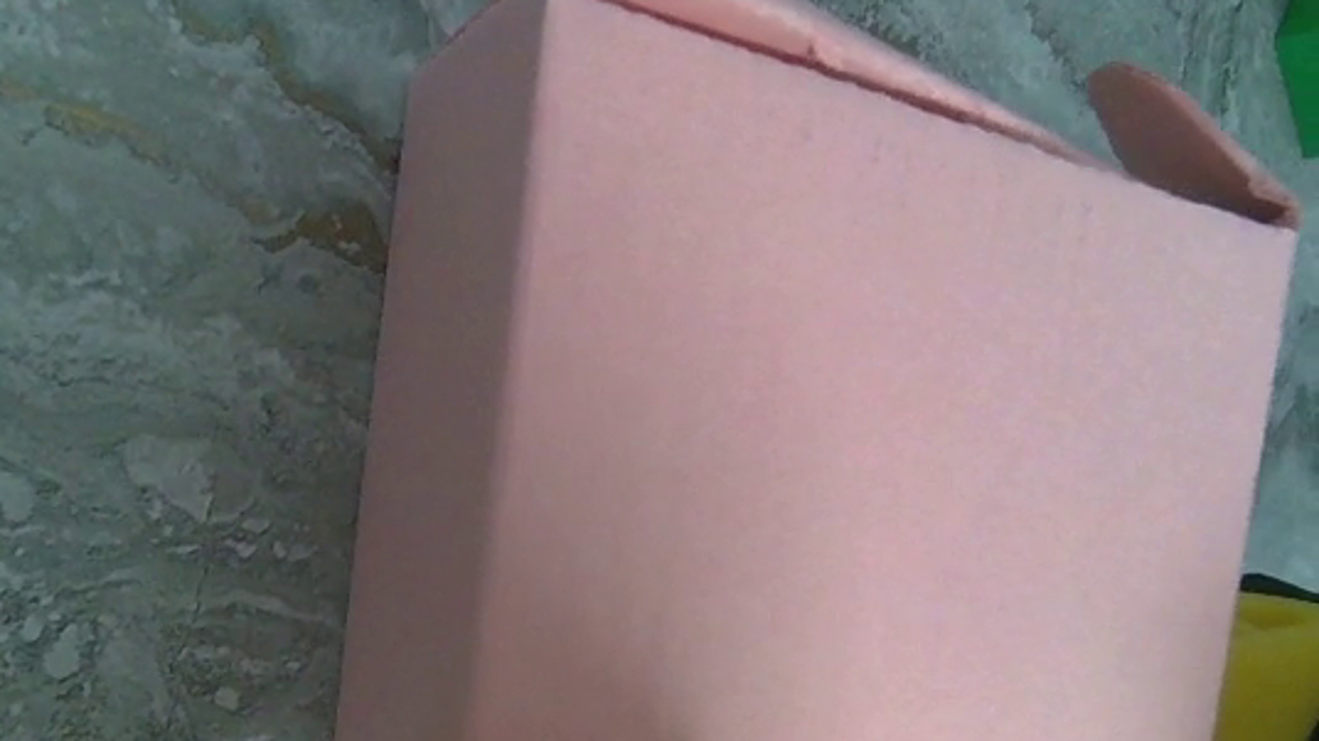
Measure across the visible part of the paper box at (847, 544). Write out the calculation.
Actual size: about 11.2 cm
Opposite edges: (365, 481), (1234, 596)
Apparent size = sqrt((1234 - 365)^2 + (596 - 481)^2) = 877 px
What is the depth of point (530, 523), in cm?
8.0
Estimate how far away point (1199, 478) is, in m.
0.119
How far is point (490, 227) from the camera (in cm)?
8.5
